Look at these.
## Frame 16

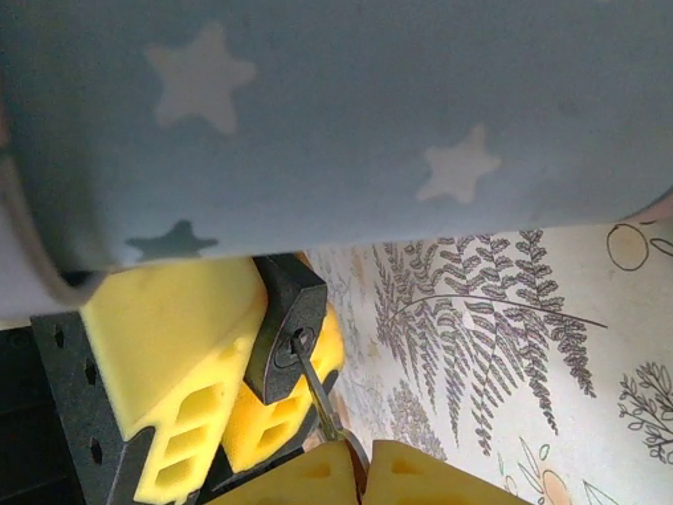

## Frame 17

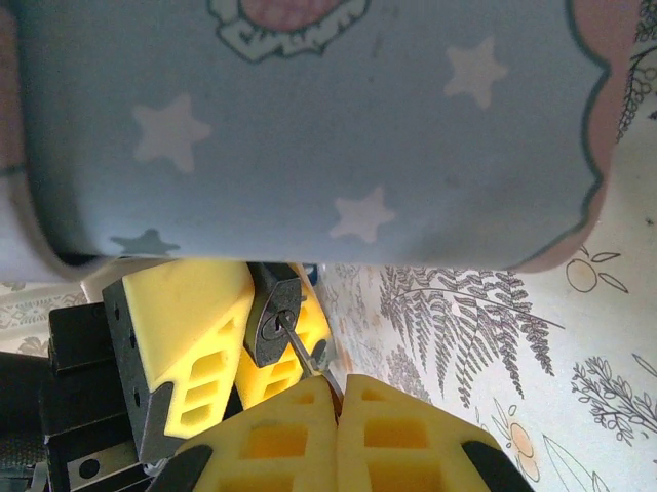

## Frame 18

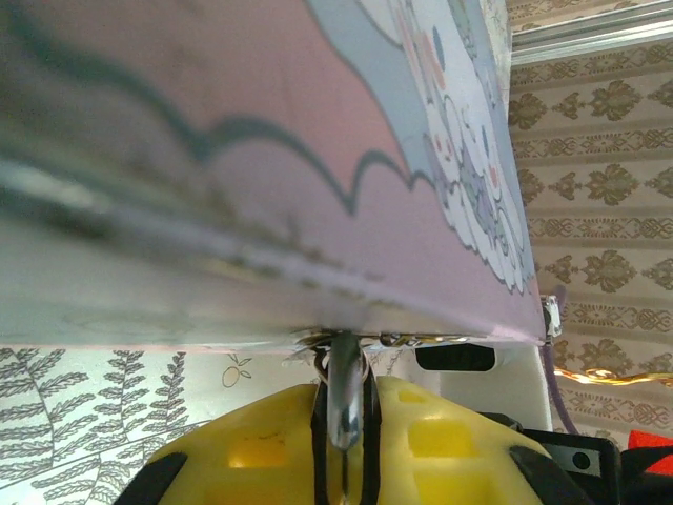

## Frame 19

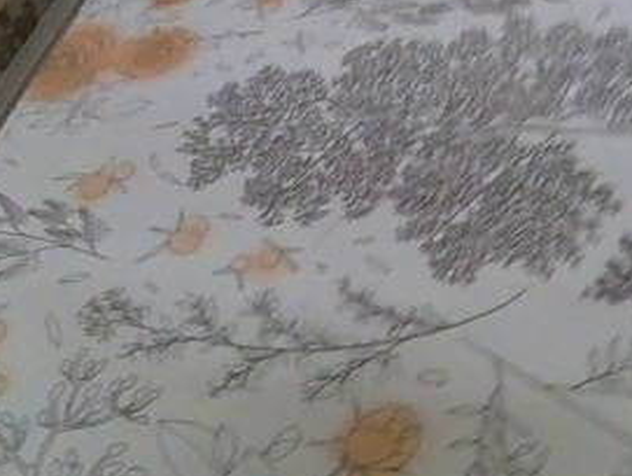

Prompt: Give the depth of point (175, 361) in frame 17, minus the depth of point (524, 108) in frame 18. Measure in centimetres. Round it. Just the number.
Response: -64

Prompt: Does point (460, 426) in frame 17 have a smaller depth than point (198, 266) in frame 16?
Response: Yep.

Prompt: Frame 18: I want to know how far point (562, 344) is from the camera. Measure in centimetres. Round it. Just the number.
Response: 67

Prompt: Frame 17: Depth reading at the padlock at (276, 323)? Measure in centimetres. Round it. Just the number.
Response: 11

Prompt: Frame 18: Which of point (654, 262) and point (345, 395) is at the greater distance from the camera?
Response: point (654, 262)

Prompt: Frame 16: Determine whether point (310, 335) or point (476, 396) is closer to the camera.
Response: point (310, 335)

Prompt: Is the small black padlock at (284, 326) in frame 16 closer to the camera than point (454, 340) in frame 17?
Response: Yep.

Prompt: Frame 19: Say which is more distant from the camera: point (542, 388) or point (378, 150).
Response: point (378, 150)

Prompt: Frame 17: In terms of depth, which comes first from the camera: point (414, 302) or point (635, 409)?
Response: point (635, 409)

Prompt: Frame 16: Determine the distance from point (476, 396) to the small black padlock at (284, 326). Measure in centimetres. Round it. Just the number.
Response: 7

